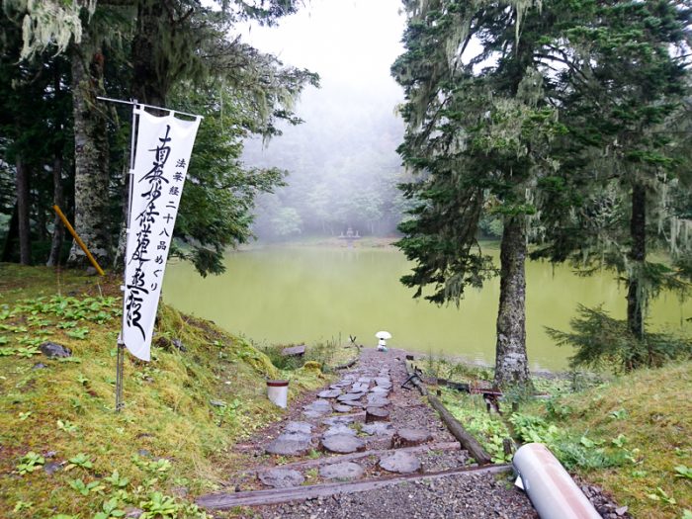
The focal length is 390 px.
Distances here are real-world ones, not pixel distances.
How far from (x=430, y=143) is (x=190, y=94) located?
4754 millimetres

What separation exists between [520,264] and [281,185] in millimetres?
5452

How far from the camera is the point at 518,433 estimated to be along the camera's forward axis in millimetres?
3287

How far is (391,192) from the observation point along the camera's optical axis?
189 ft

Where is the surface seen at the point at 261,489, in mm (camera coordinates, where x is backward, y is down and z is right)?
(-2496, 1463, -537)

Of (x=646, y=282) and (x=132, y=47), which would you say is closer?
(x=132, y=47)

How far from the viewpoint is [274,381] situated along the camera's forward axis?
4.93m

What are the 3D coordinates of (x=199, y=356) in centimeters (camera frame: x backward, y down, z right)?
(-522, 129, -195)

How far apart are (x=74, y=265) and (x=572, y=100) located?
8.10m

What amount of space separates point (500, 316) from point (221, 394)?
4.46 m

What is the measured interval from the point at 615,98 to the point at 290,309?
522 inches

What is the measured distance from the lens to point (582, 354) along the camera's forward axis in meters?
7.10

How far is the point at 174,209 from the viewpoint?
3.26m

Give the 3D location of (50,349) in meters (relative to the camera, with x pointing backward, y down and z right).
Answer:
(-3.41, 0.78, -2.56)

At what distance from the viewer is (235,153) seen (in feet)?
24.6

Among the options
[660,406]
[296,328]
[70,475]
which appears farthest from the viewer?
[296,328]

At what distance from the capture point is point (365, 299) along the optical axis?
19266 mm

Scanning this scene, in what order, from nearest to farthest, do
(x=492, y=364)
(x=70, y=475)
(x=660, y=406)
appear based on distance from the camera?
(x=70, y=475) < (x=660, y=406) < (x=492, y=364)

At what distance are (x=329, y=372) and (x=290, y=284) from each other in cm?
1641

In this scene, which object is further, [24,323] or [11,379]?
[24,323]

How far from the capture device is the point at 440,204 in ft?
21.2

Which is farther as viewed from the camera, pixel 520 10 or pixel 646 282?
pixel 646 282

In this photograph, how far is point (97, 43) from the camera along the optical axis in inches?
229
